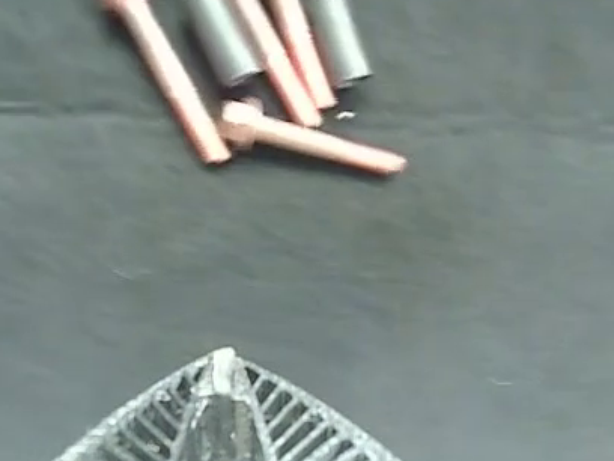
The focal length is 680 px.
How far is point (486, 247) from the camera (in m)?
0.29
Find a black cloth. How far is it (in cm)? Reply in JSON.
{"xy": [542, 312], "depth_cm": 29.5}
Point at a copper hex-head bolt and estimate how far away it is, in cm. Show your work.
Location: (246, 125)
Opposite edges: (220, 119), (389, 150)
Apparent size = sqrt((389 - 220)**2 + (150 - 119)**2) = 172 px
Physical size ~ 7.1 cm
Depth = focal length * physical size / apparent size = 680 * 7.1 / 172 = 28.1 cm
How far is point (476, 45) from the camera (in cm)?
29.2
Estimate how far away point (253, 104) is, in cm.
26.7
